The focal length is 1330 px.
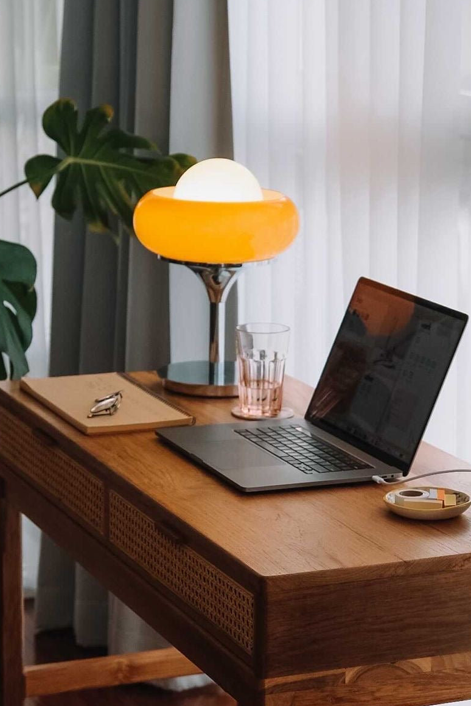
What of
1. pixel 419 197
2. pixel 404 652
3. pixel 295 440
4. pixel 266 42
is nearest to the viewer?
pixel 404 652

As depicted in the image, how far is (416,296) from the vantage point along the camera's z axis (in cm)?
195

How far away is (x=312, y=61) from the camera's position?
8.56 feet

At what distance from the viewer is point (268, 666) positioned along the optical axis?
4.68 feet

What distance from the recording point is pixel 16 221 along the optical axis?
10.7 feet

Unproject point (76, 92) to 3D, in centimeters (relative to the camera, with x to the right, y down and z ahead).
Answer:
(-36, -60, 306)

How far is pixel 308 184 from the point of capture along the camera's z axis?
2690 mm

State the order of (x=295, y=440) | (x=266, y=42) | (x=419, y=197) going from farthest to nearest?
(x=266, y=42), (x=419, y=197), (x=295, y=440)

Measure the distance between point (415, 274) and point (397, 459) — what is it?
2.00 feet

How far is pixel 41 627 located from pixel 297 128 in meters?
1.35

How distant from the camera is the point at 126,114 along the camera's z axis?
2.96 m

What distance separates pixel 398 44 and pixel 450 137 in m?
0.22

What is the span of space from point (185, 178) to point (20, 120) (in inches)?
47.5

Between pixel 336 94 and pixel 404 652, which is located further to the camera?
pixel 336 94

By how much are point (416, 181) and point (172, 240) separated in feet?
1.50

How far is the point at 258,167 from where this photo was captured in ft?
9.29

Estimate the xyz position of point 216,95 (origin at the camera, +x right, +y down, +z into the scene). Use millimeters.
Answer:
(-40, -540, 2809)

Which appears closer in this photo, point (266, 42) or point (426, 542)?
point (426, 542)

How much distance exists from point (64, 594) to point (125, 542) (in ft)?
4.76

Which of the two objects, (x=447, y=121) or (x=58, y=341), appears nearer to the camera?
(x=447, y=121)

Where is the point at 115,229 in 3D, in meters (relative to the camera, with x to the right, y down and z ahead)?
(-0.27, -0.28, 3.00)

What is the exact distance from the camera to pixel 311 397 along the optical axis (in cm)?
209

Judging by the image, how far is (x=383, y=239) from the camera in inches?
94.6
